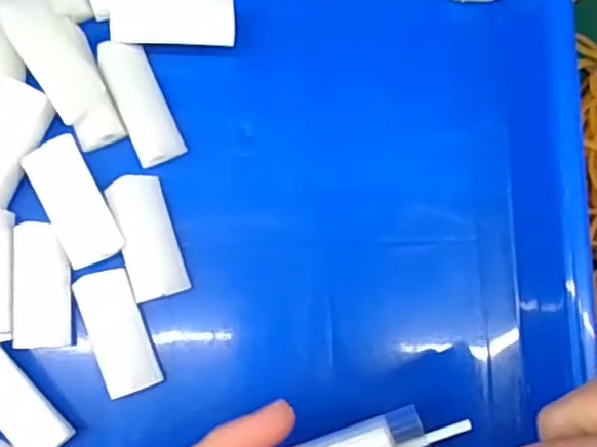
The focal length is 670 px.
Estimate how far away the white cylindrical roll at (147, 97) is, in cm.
25.3
